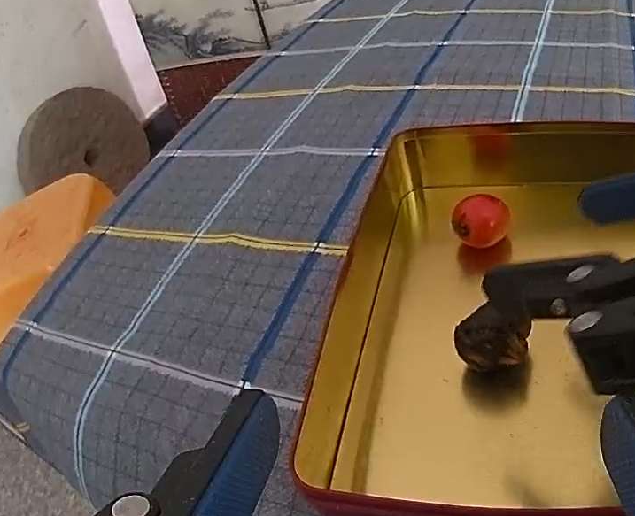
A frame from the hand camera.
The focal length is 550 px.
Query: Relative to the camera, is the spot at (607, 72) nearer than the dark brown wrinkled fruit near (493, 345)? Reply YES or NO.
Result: NO
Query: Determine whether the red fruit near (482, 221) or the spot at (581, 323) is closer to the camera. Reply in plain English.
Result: The spot at (581, 323) sits closer.
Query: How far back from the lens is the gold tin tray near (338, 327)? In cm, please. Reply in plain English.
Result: About 24.3 cm from the camera.
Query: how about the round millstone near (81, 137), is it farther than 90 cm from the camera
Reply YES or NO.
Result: YES
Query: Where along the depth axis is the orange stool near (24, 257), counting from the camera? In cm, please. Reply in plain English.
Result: Estimated at 79.7 cm.
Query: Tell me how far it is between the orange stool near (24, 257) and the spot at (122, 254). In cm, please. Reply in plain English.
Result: 50.2 cm or so.
